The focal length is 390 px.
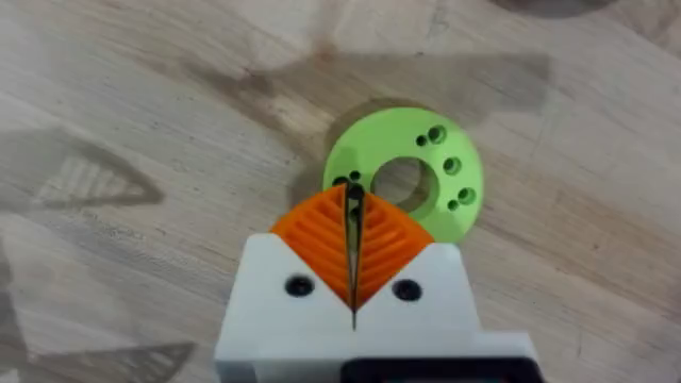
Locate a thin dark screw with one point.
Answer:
[352, 195]

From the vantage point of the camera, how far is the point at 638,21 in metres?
0.226

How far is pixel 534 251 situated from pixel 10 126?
1.045ft

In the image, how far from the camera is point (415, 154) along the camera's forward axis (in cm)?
19.8

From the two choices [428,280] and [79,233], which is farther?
[79,233]

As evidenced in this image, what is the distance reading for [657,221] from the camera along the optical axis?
0.249 meters

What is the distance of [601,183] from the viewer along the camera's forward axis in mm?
242

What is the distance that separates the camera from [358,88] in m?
0.224

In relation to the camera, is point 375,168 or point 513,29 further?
point 513,29

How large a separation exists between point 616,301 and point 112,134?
1.088 ft

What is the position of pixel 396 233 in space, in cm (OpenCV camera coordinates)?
(2.2, 2.1, 17.0)

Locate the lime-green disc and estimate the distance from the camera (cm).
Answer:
[410,177], 21.6 cm

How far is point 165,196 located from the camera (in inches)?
9.01

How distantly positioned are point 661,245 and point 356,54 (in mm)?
230

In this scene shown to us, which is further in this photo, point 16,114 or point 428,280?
point 16,114

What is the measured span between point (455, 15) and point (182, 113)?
16.5 centimetres

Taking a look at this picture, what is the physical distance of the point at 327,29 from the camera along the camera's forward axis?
0.217 metres

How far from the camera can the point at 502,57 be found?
8.88 inches

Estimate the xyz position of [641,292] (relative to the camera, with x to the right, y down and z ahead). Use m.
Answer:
(0.196, 0.070, 0.257)
